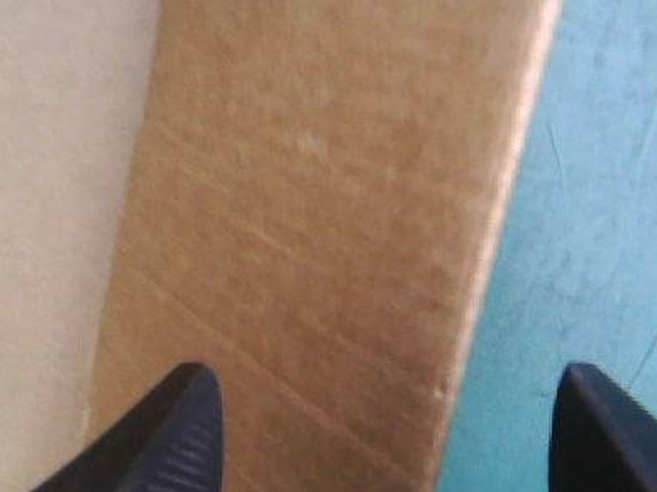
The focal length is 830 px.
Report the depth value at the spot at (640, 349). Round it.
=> 22 centimeters
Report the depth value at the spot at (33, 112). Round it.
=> 21 centimeters
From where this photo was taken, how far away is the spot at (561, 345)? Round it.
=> 22 centimeters
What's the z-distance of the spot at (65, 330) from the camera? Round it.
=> 22 centimeters
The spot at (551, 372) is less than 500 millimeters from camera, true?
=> yes
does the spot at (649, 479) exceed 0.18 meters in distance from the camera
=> no
